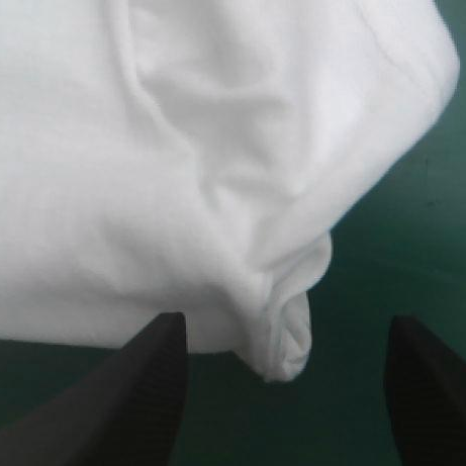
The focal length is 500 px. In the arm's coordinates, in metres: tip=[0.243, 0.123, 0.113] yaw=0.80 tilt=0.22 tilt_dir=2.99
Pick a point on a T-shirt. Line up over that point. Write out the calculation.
T-shirt: pixel (220, 172)
Spot straight below the gripper: (292, 328)
Offset right in the image: about -0.018 m
Offset up in the image: about 0.042 m
Image right, in the arm's axes = (cos(yaw), sin(yaw)) = (cos(0.80), sin(0.80)) = (0.697, 0.717)
Image up, in the arm's axes = (-sin(yaw), cos(yaw)) = (-0.717, 0.697)
Move = offset right * image right + offset up * image up = -0.018 * (0.697, 0.717) + 0.042 * (-0.717, 0.697) = (-0.043, 0.016) m
New position = tip + move = (0.243, 0.123) + (-0.043, 0.016) = (0.200, 0.139) m
Distance to move = sqrt((-0.043)^2 + 0.016^2) = 0.046 m
Lined up to begin with (within 0.02 m)? 0.046 >= 0.02, so no
